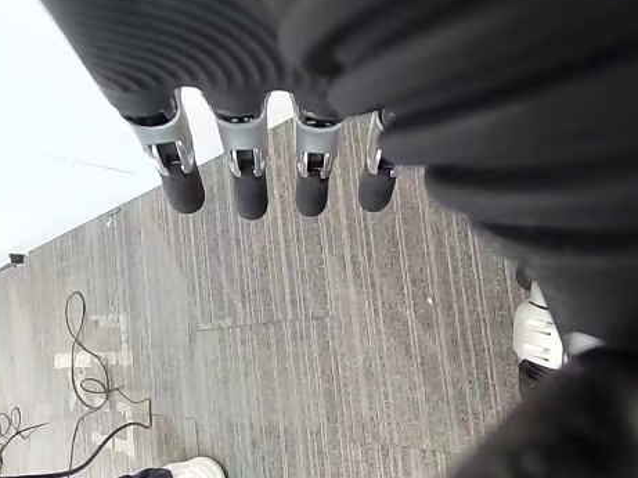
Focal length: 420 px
Prompt: I'd like the distance from the camera to pixel x=155, y=103. Report lengths in m. Leave out the unit.
Response: 0.101

Prompt: How far are pixel x=108, y=32 and pixel x=363, y=243 from each other? Report lengths in m. Leave out the unit.
Response: 0.692

Prompt: How far is pixel x=155, y=103 to pixel x=348, y=301? Report lengths in m. Leave out the unit.
Response: 0.689

Prompt: For this image, determine the depth of pixel x=233, y=424. Report lengths in m. Leave out the unit.
Response: 0.947

